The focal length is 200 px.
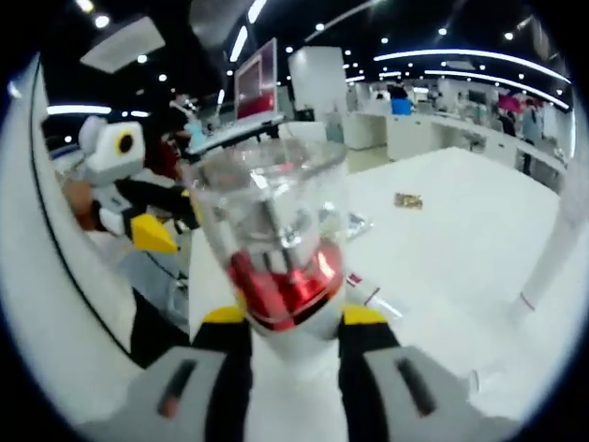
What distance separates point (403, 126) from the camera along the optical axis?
2.19 meters

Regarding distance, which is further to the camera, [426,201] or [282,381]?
[426,201]

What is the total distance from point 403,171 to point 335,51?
4817mm

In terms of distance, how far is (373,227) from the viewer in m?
0.32

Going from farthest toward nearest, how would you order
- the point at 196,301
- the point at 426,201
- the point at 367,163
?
the point at 367,163 > the point at 426,201 > the point at 196,301

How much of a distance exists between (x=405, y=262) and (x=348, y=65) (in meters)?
5.82

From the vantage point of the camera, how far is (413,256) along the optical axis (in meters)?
0.25

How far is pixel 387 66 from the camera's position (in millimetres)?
3877

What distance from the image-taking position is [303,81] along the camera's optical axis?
3.75 meters

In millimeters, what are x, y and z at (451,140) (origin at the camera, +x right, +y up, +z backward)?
(2321, 1170, -2013)

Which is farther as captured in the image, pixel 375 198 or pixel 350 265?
pixel 375 198

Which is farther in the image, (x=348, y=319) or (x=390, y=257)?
(x=390, y=257)

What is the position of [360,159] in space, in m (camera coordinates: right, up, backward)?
(1.066, 0.982, -2.915)

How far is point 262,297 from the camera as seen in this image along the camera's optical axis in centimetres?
6.1

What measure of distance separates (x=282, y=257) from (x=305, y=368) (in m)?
0.17

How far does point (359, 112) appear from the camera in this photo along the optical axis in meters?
3.03

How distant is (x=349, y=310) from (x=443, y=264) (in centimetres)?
22.1

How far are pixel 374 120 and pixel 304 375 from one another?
394.7 cm

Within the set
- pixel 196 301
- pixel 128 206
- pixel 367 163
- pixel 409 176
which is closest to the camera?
pixel 128 206

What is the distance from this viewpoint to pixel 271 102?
468 millimetres

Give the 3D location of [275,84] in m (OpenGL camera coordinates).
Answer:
(-0.050, 0.363, -0.430)

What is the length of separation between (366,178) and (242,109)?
52.3 cm

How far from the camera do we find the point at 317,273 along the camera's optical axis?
6.2cm
